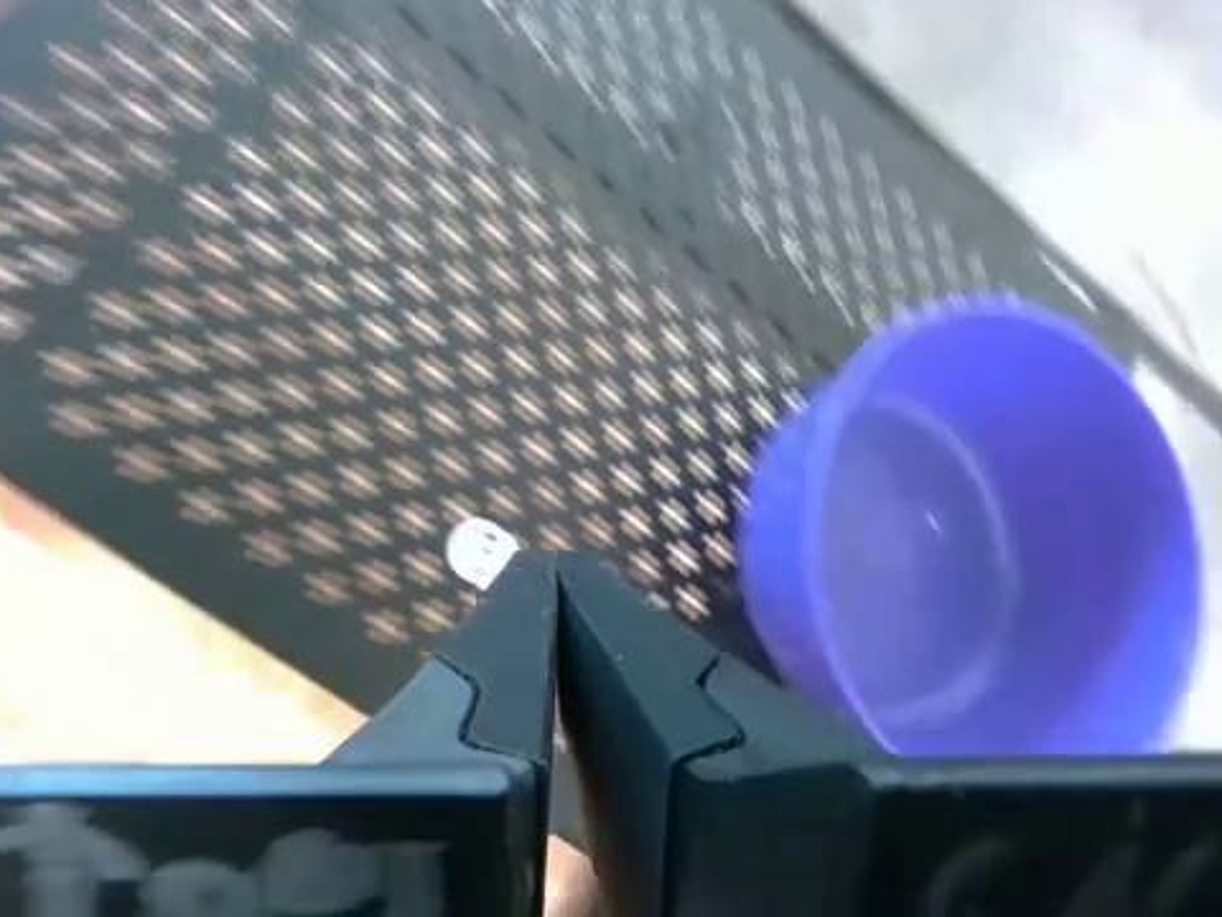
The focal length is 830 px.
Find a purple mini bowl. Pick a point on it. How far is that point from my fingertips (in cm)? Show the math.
Where the fingertips would meet: at (570, 596), depth ≈ 10.9 cm
Purple mini bowl: at (968, 538), depth ≈ 23.8 cm
Ahead = object depth - fingertip depth = 23.8 - 10.9 = 12.9 cm
Right of the fingertips ≈ 12.8 cm
Down from the fingertips ≈ 0.6 cm
Straight-line distance = sqrt(ahead^2 + right^2 + down^2) = sqrt(12.9^2 + 12.8^2 + 0.6^2) = 18.2 cm
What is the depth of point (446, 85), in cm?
21.0
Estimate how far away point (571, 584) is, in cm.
9.4
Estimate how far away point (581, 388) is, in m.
0.21
